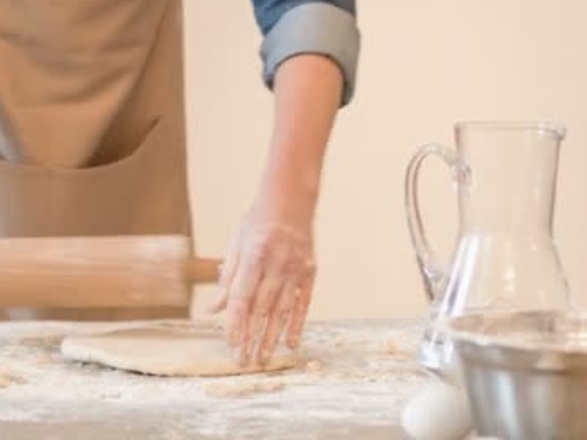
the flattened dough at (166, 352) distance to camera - 7 ft
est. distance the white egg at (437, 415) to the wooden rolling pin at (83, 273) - 2 ft
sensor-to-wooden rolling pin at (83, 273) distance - 7 ft
